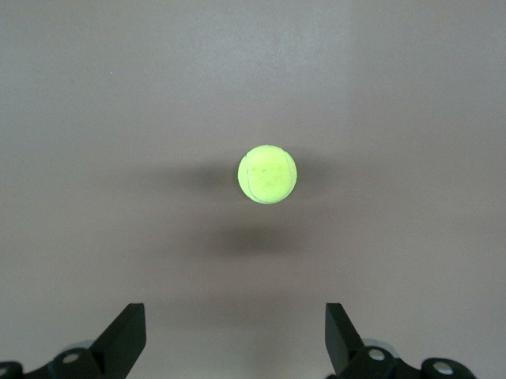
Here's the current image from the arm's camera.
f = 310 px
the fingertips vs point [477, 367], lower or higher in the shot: Higher.
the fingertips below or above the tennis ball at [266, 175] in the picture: Below.
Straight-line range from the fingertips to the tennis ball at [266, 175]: 6.9 in.
